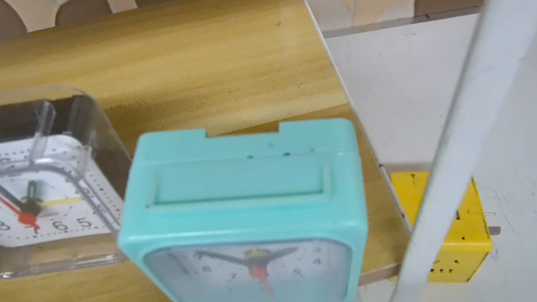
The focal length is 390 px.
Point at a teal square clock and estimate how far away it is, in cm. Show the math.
Pixel: (244, 217)
Endpoints: (121, 227), (366, 211)
Size in pixels = √((366 − 121)² + (227 − 211)²) = 246 px
Real size ≈ 6.3 cm
Depth = focal length × real size / size in pixels = 390 × 6.3 / 246 = 10.0 cm
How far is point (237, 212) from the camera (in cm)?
10.0
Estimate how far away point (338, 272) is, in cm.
11.8
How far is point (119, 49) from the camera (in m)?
0.239
